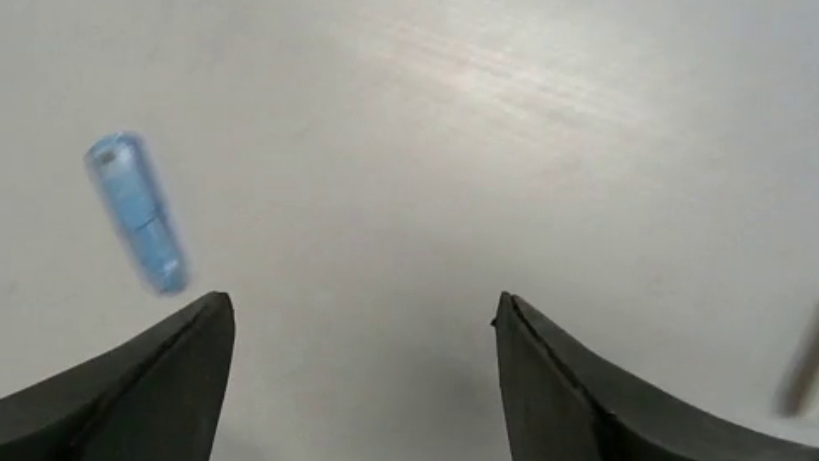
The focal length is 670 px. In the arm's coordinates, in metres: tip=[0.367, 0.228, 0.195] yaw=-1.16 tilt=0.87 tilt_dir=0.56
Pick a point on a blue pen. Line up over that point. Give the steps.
Blue pen: pixel (116, 160)
Where the gripper would land: (445, 261)
Error right in the image ~ -0.165 m
Error up in the image ~ 0.049 m
Image right, in the arm's axes = (cos(yaw), sin(yaw)) = (cos(-1.16), sin(-1.16)) = (0.399, -0.917)
Image up, in the arm's axes = (-sin(yaw), cos(yaw)) = (0.917, 0.399)
Move = error right * image right + error up * image up = -0.165 * (0.399, -0.917) + 0.049 * (0.917, 0.399) = (-0.021, 0.171) m
Goal = tip + move = (0.367, 0.228) + (-0.021, 0.171) = (0.346, 0.399) m
Length of the move = sqrt((-0.021)**2 + 0.171**2) = 0.172 m
Lined up already (within 0.02 m)? 0.172 >= 0.02, so no
